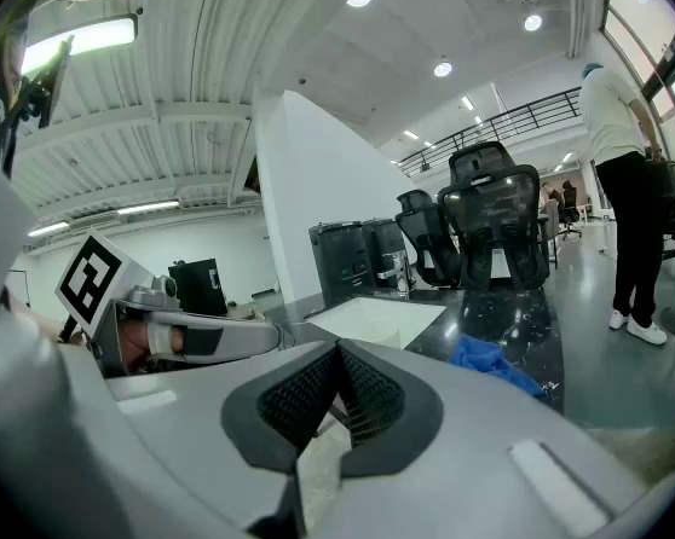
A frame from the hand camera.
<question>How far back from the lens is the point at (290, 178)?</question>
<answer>Approximately 1.35 metres.</answer>
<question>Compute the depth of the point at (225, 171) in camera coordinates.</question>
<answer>It's roughly 2.59 metres from the lens.</answer>
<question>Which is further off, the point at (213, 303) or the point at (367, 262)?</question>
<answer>the point at (367, 262)</answer>
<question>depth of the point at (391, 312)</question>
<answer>Close to 0.67 metres.</answer>
